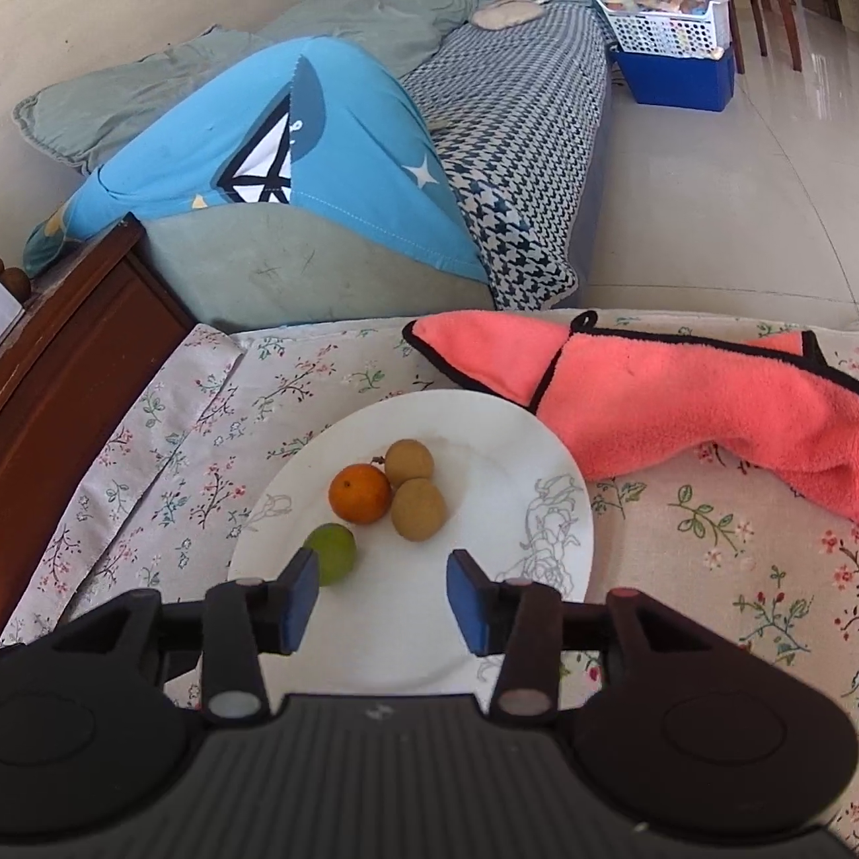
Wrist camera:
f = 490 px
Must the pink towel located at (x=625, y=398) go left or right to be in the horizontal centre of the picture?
left
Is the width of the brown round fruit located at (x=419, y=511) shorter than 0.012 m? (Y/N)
N
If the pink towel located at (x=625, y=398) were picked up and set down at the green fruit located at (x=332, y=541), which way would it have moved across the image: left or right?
left
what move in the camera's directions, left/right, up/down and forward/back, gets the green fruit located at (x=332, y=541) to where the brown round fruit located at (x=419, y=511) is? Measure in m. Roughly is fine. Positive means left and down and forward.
-0.04, -0.02, -0.01
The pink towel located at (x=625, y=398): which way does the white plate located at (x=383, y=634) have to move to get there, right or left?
right
